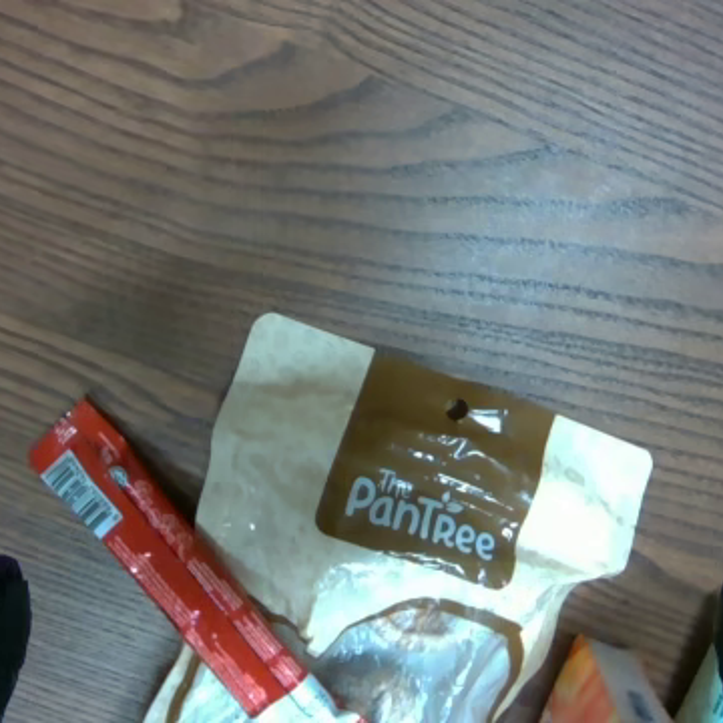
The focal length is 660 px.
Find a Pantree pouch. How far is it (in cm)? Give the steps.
Location: (414, 505)
Endpoints: (208, 475), (560, 600)
Apparent size = √((560 - 208)² + (600 - 475)²) = 374 px
Physical size ≈ 13.3 cm
Depth = focal length × physical size / apparent size = 660 × 13.3 / 374 = 23.5 cm
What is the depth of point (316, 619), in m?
0.226
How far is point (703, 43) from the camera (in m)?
0.220
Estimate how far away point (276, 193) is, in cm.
22.5
